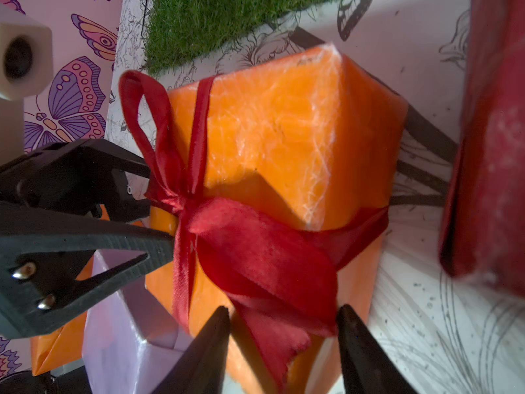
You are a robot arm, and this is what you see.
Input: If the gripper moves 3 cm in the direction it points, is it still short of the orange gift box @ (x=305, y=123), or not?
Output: no
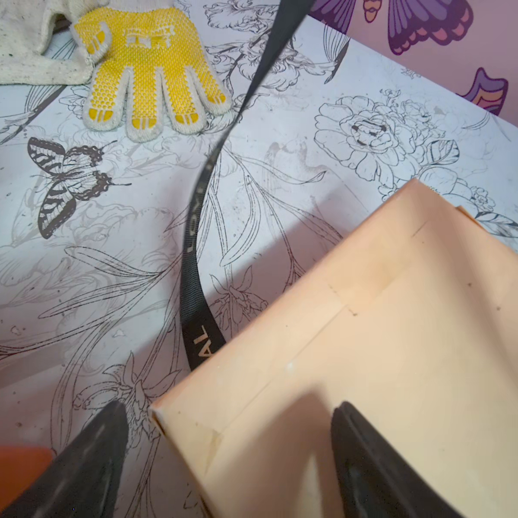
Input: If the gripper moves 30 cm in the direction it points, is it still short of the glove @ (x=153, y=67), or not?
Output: no
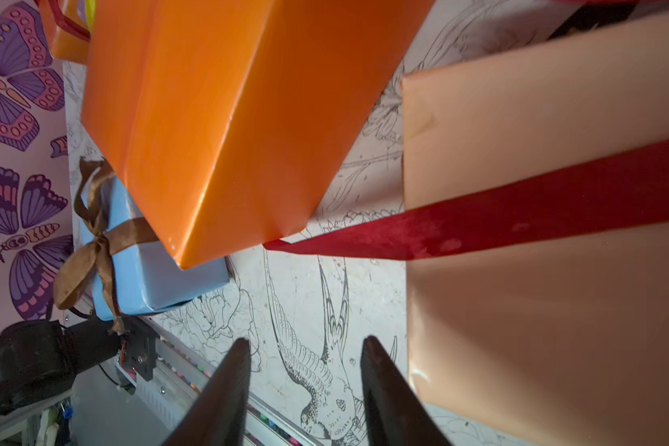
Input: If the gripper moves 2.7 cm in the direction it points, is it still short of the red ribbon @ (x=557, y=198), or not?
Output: no
